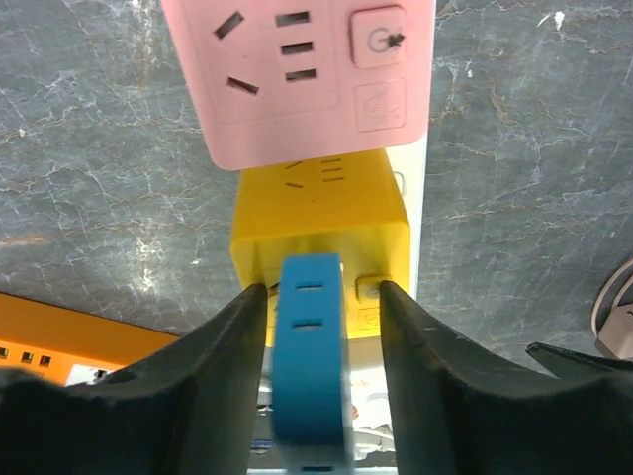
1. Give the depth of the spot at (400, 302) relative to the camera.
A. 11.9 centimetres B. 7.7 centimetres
A
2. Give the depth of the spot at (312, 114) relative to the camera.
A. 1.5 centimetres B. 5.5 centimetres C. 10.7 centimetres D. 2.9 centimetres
C
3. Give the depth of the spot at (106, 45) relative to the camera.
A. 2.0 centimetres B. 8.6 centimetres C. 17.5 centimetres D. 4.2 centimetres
C
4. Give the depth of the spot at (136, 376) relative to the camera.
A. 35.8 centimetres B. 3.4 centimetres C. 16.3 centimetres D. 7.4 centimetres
D
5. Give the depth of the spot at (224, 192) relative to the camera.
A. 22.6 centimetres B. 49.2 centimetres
A
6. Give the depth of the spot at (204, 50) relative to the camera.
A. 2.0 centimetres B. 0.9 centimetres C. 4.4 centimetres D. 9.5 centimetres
D
